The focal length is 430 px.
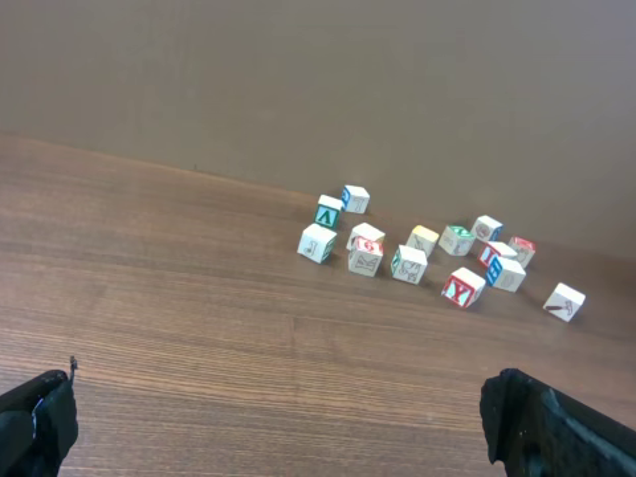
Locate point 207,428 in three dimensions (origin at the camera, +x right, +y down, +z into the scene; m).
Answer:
(-0.071, 0.122, 0.270)

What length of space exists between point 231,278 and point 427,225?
0.359 metres

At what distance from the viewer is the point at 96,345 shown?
299 millimetres

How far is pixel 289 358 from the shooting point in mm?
345

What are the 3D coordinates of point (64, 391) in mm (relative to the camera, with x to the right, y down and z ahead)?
(-54, 33, 87)

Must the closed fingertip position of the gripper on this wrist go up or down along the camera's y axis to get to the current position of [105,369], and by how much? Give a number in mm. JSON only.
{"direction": "down", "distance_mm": 56}

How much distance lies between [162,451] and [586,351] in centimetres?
45.2

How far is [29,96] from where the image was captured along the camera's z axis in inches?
20.70

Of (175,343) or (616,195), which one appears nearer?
(175,343)

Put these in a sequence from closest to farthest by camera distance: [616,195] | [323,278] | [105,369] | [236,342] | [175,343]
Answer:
1. [105,369]
2. [175,343]
3. [236,342]
4. [323,278]
5. [616,195]

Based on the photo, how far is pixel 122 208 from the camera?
463mm

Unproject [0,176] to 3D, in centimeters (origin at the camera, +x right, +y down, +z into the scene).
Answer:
(-35.0, -6.8, 44.7)

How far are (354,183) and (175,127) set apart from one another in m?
0.266

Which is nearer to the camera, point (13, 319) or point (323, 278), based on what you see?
point (13, 319)

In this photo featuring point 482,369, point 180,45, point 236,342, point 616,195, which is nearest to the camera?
point 236,342

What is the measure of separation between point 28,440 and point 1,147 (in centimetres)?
56.4

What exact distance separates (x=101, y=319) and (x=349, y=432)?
0.203 m

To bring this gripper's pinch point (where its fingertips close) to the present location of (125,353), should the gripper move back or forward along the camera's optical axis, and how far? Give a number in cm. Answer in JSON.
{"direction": "forward", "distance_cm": 20.6}

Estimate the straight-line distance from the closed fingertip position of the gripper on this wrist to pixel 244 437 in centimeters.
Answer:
20.6

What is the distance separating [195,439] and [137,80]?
17.88 inches

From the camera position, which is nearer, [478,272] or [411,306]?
[411,306]

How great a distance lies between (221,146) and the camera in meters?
0.591

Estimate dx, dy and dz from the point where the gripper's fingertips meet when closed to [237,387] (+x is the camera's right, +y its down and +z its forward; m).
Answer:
(-0.050, 0.073, 0.211)

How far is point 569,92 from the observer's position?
61.2 centimetres

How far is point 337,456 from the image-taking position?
28.3 centimetres

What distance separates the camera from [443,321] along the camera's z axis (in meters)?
0.455

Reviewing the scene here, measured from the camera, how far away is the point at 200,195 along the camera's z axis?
54.4cm
